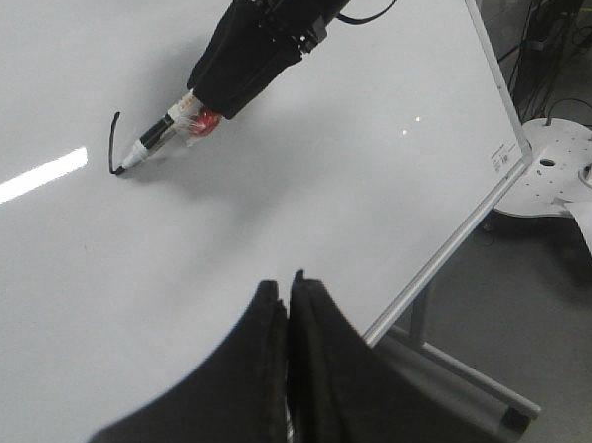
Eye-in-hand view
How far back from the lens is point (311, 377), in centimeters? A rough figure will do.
9 centimeters.
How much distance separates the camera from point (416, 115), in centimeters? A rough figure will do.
57 centimeters.
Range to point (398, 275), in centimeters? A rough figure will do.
53 centimeters.
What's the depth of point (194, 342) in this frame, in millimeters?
373 millimeters.
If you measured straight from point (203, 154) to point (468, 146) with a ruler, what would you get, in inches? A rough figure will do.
15 inches.
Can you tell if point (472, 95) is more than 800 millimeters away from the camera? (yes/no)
No.
